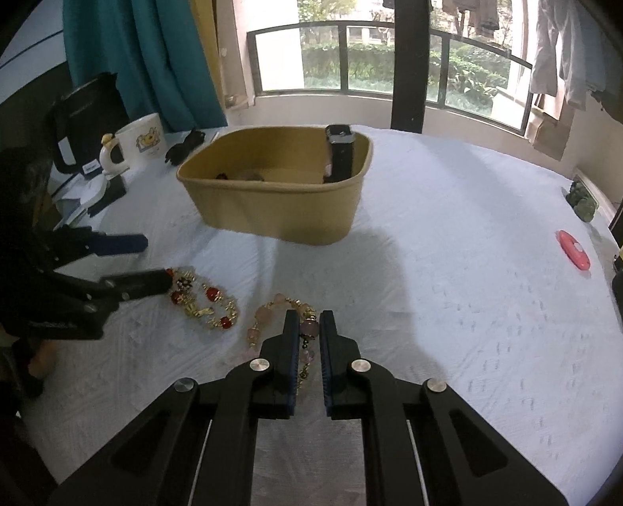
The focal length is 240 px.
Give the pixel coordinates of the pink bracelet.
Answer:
[271, 327]

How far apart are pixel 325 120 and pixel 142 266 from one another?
1817 mm

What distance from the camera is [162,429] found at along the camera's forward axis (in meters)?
0.048

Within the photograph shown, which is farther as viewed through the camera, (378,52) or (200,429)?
(378,52)

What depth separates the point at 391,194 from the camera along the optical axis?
8.83 inches

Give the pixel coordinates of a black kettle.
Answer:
(88, 121)

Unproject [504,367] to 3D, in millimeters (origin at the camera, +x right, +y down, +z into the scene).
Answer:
(118, 69, 102)

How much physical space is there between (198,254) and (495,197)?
31.4 centimetres

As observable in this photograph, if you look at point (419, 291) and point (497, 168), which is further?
point (497, 168)

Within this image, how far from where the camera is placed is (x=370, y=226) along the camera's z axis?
196mm

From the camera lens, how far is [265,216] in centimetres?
17.5

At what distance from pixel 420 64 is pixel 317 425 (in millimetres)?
537

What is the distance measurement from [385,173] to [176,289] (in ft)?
0.773

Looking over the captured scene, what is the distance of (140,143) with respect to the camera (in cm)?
32.5

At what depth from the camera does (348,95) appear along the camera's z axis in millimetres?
1482

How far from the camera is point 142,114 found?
1.405 ft

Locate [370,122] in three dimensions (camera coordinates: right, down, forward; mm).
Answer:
(428, -956, 1566)

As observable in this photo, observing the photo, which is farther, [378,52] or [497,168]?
[378,52]

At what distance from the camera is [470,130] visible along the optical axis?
131.4 cm
